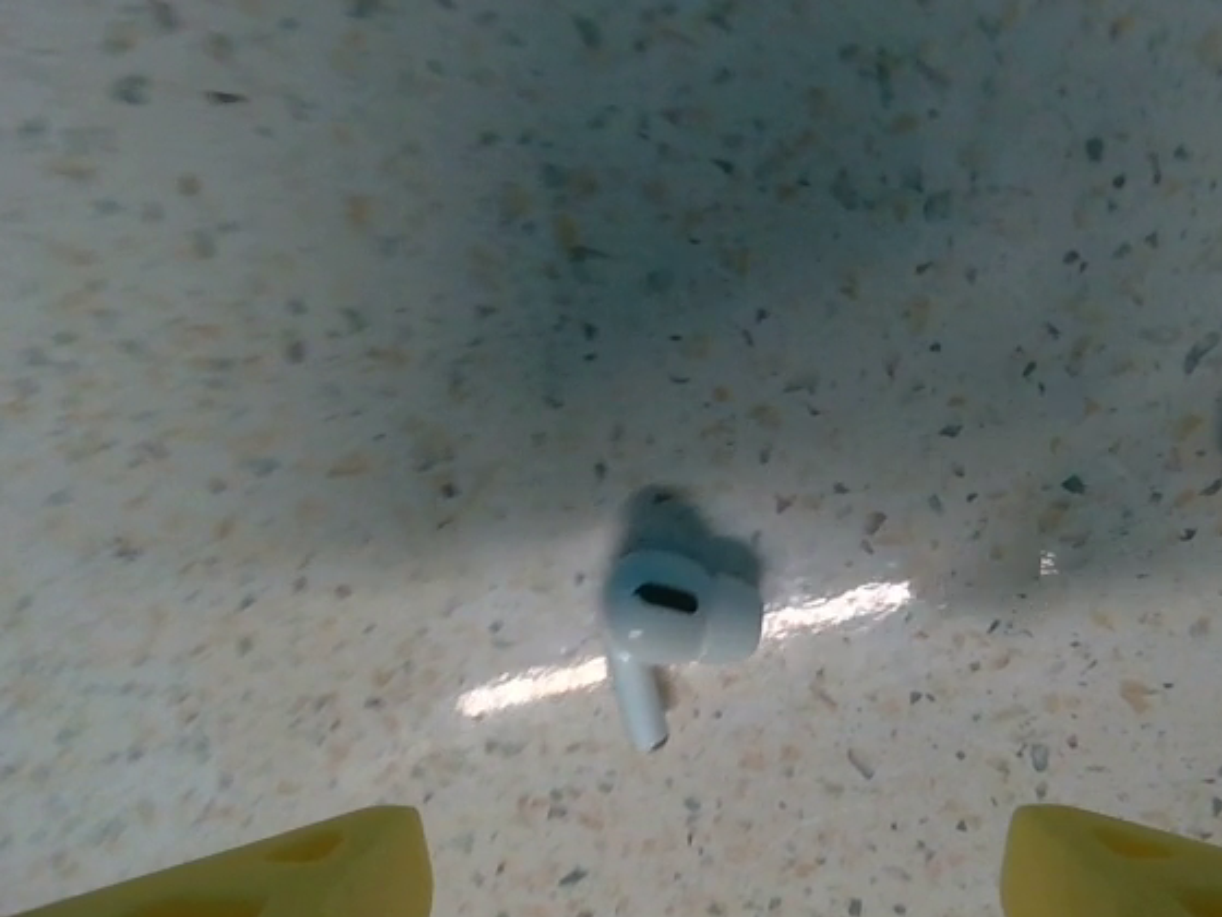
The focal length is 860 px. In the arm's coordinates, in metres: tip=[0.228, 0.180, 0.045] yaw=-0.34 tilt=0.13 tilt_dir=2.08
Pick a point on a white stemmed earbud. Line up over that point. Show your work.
White stemmed earbud: at (679, 614)
Where the gripper would land: (737, 675)
Offset right in the image ≈ -0.006 m
Offset up in the image ≈ 0.017 m
Image right, in the arm's axes = (cos(yaw), sin(yaw)) = (cos(-0.34), sin(-0.34)) = (0.943, -0.333)
Image up, in the arm's axes = (-sin(yaw), cos(yaw)) = (0.333, 0.943)
Move = offset right × image right + offset up × image up = -0.006 × (0.943, -0.333) + 0.017 × (0.333, 0.943) = (0.000, 0.018) m
New position = tip + move = (0.228, 0.180) + (0.000, 0.018) = (0.228, 0.198) m
Length of the move = √(0.000² + 0.018²) = 0.018 m
Lined up already (within 0.02 m)? 0.018 < 0.02, so yes
